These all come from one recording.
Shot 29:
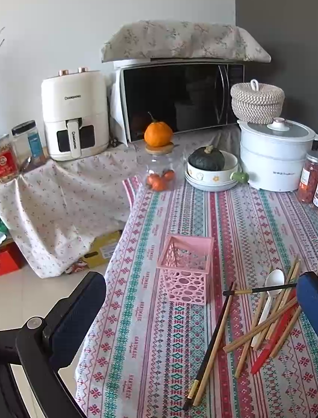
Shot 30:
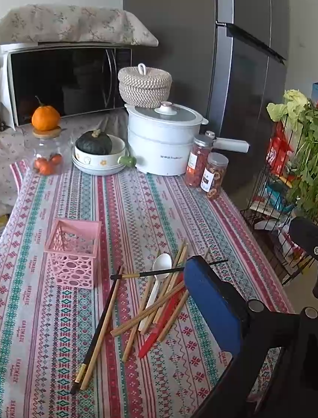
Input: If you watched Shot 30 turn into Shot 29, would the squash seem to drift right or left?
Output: right
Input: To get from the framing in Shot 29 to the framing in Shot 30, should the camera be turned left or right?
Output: right
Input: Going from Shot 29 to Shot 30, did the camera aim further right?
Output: yes
